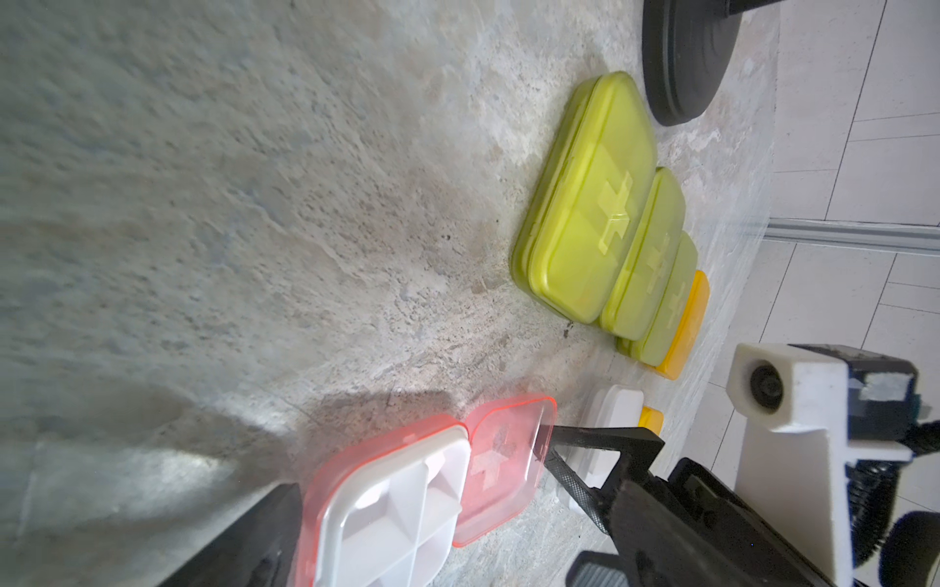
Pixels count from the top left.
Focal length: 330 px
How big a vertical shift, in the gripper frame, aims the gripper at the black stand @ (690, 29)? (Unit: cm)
13.2 up
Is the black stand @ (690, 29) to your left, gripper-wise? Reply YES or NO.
NO
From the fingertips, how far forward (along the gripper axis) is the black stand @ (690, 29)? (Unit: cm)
15.2
